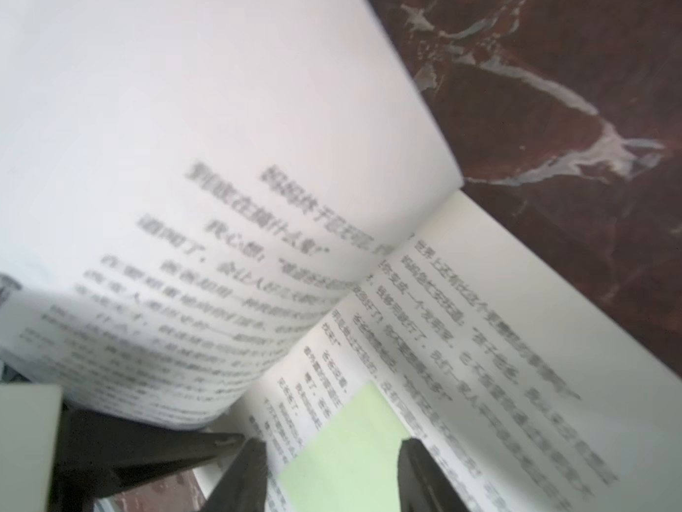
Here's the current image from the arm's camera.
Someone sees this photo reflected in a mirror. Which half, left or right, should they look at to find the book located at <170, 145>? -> right
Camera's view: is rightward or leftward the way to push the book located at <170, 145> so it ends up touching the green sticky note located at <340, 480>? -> rightward
